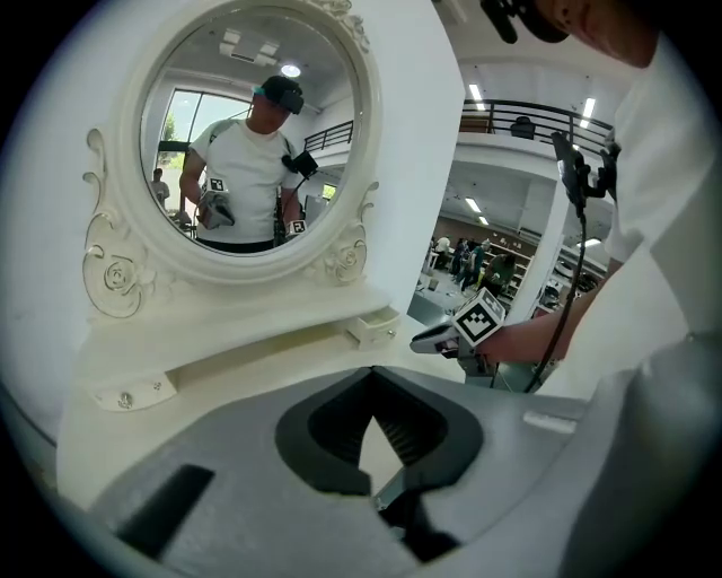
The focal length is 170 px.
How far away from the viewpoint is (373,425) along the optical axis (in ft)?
0.820

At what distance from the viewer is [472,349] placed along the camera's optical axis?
0.267 metres

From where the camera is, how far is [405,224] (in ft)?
2.257

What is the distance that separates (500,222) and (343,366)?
5.882 metres

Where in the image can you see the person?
(251, 169)

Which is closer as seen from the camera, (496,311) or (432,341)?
(496,311)

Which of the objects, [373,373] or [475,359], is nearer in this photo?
[373,373]

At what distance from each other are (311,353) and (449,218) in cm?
586.4

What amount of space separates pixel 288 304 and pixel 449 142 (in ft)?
3.569

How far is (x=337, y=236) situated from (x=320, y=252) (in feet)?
0.203

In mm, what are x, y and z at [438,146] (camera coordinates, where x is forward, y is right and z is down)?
(633, 351, -674)

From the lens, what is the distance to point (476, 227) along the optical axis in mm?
4493

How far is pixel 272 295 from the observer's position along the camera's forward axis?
36.6cm

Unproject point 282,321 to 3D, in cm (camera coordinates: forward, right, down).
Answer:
(31.7, -16.3, 6.7)

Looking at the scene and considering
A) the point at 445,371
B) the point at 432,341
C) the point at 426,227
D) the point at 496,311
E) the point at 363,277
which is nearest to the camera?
the point at 496,311

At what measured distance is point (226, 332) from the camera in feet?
0.793

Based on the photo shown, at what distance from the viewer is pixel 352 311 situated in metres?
0.417

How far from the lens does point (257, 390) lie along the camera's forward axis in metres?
0.253
